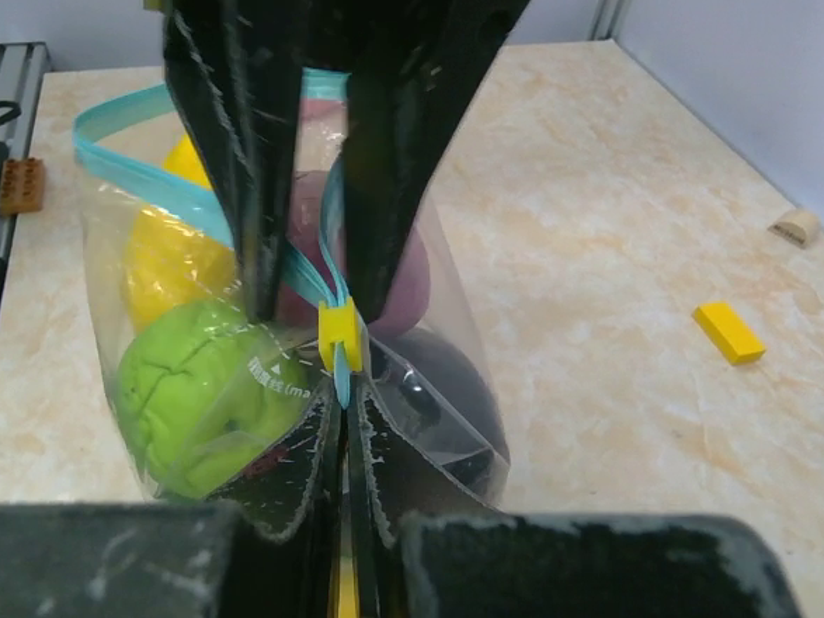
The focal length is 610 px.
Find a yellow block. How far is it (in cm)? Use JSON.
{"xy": [716, 318], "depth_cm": 45.9}
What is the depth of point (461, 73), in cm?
13.6
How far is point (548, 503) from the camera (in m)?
0.36
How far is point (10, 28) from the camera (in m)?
0.68
